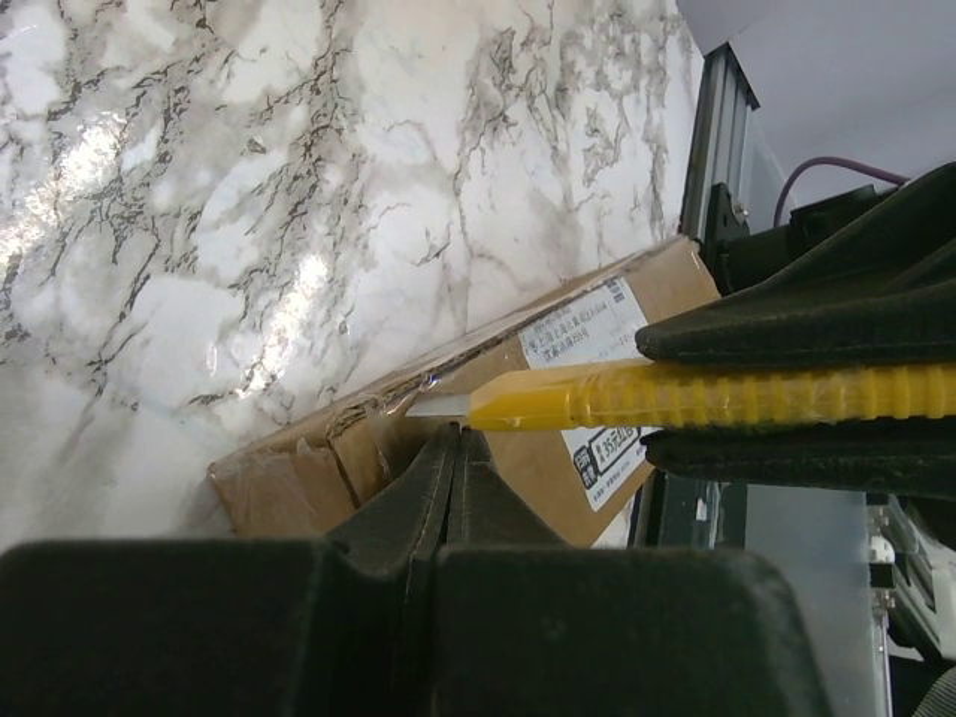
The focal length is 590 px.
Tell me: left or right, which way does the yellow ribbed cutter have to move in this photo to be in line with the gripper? Left
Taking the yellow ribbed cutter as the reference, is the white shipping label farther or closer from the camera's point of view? Farther
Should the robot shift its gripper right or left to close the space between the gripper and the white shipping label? Right
